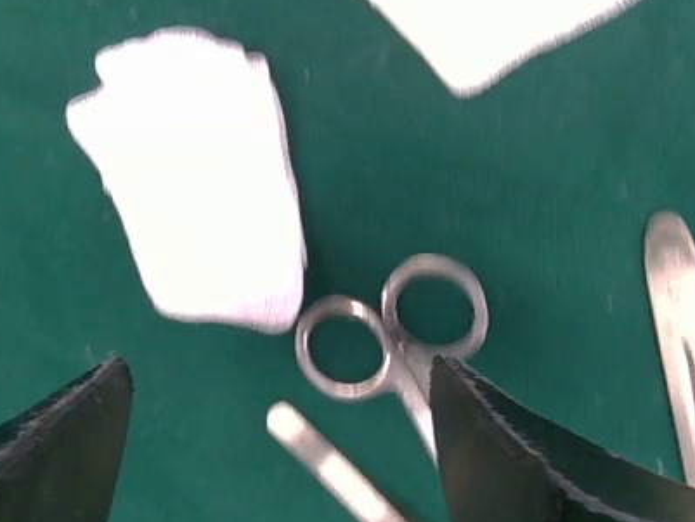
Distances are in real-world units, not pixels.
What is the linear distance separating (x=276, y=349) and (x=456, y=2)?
0.102m

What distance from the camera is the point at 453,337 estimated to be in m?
0.179

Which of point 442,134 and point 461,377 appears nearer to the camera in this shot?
point 461,377

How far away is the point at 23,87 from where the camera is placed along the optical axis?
18.4cm

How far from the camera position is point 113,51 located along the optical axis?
0.577 feet

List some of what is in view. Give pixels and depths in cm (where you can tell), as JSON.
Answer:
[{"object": "thin silver instrument", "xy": [359, 505], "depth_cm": 19.8}, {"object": "ring handles", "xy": [394, 332]}]

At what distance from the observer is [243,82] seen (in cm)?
17.1

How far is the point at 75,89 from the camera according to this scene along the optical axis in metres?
0.181

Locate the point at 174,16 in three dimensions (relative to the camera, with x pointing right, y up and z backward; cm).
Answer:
(-4.5, 6.3, -17.1)

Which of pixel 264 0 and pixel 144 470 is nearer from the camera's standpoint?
pixel 264 0

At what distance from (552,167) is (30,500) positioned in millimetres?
130

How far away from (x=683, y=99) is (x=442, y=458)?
96mm

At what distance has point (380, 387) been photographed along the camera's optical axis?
187mm

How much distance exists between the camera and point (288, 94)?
0.171 meters

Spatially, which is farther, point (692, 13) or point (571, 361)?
point (571, 361)

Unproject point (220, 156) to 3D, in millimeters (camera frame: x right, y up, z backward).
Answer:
(-34, 28, -178)

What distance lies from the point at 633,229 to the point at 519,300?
0.032 m

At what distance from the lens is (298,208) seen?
178mm
